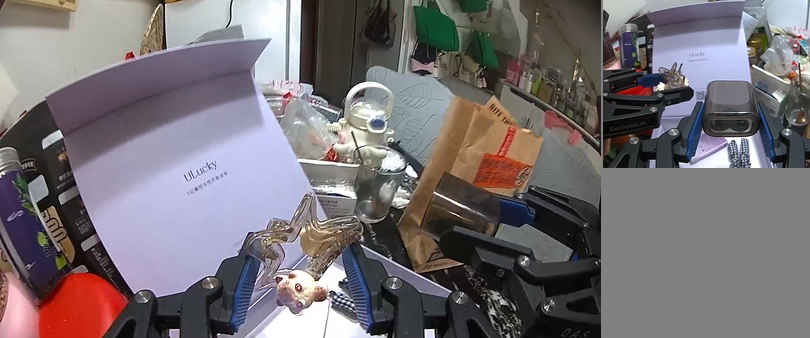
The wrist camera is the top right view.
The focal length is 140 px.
How much more depth does the lavender card @ (708,148) have than the smoky translucent earbud case @ (730,106)? Use a full sentence.
Answer:
The camera's distance to the lavender card @ (708,148) is greater than its distance to the smoky translucent earbud case @ (730,106) by 168 millimeters.
How much more depth does the point at (794,75) have than the point at (807,134)? Use a full sentence.
Answer:
The camera's distance to the point at (794,75) is greater than its distance to the point at (807,134) by 130 millimeters.
Which of the point at (779,167) and the point at (662,127) is the camera farther from? Use a full sentence.
Answer:
Out of the point at (779,167) and the point at (662,127), the one further from the camera is the point at (662,127).
Which object, the point at (724,65) or the point at (643,122), has more distance to the camera? Use a full sentence.
Answer:
Ranking the point at (724,65) and the point at (643,122) by depth, the farther comes out as the point at (724,65).
